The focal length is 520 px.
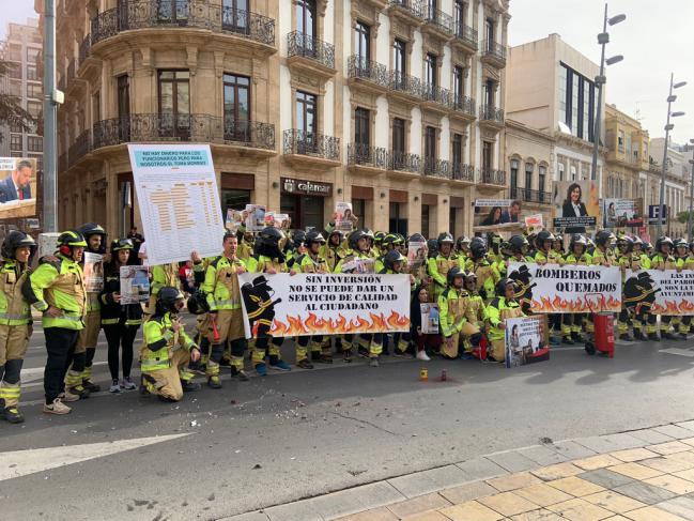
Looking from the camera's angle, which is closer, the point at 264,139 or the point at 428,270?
the point at 428,270

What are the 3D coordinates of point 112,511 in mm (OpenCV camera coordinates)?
(-1566, 1680, 3492)

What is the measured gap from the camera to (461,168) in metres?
29.7

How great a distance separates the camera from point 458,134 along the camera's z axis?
97.6ft

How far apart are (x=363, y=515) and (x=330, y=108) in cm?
2075

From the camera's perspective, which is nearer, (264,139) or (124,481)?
(124,481)

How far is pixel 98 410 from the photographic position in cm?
557

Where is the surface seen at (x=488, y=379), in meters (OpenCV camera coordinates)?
(1.88, 1.58, 6.96)

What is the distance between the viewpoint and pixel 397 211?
87.4 feet

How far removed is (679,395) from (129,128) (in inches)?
734

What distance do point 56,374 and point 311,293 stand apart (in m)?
3.33

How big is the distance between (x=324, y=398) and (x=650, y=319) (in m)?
7.53

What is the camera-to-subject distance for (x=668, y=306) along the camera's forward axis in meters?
10.3

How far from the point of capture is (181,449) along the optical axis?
4.51 meters

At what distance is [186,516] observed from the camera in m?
3.44

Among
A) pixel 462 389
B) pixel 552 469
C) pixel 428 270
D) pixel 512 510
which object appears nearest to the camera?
pixel 512 510

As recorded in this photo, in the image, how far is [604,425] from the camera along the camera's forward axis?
17.3ft

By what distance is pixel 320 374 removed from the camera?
7.12m

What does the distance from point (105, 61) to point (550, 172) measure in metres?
30.5

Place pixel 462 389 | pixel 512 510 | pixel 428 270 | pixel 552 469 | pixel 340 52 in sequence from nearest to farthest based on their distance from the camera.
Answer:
pixel 512 510, pixel 552 469, pixel 462 389, pixel 428 270, pixel 340 52

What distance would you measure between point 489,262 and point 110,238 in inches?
654

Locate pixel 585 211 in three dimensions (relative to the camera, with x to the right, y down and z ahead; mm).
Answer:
(9450, -1949, 20678)

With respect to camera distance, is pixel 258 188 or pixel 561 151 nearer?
pixel 258 188
